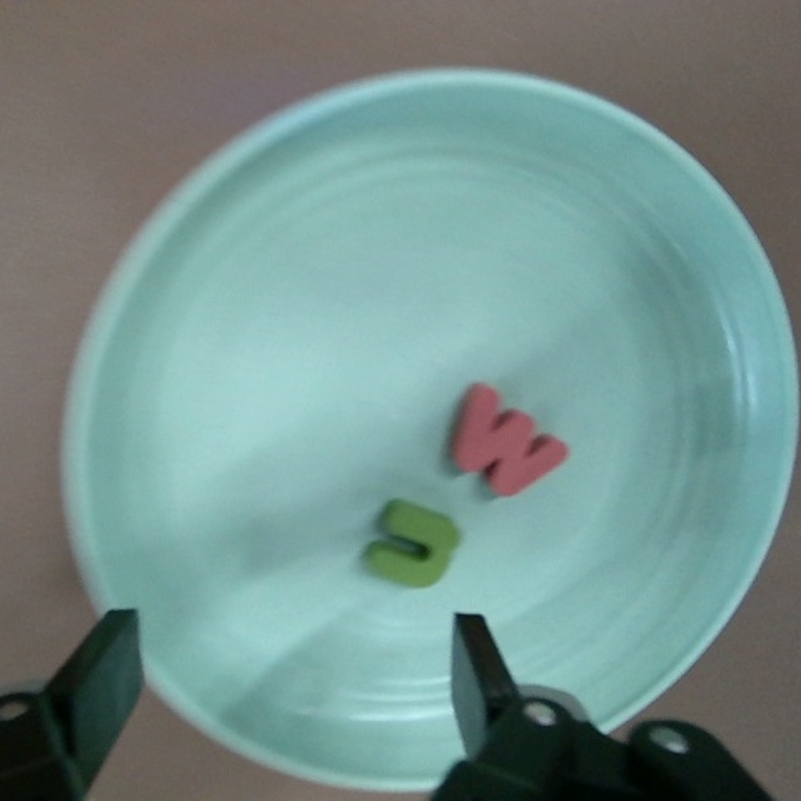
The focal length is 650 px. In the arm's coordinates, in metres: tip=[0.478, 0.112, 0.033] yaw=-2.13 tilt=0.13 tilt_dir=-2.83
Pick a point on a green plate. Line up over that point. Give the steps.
Green plate: pixel (414, 237)
Spot straight below the gripper: (295, 578)
Offset right in the picture ~ 0.034 m
Offset up in the picture ~ 0.100 m
Picture right, in the arm's axes = (cos(yaw), sin(yaw)) = (cos(-2.13), sin(-2.13)) = (-0.531, -0.848)
Picture up, in the arm's axes = (-sin(yaw), cos(yaw)) = (0.848, -0.531)
Move = offset right * picture right + offset up * picture up = 0.034 * (-0.531, -0.848) + 0.100 * (0.848, -0.531) = (0.067, -0.082) m
Goal = tip + move = (0.478, 0.112) + (0.067, -0.082) = (0.545, 0.030) m
Length of the move = sqrt(0.067**2 + (-0.082)**2) = 0.106 m
Lined up before the move (within 0.02 m)? 0.106 >= 0.02, so no
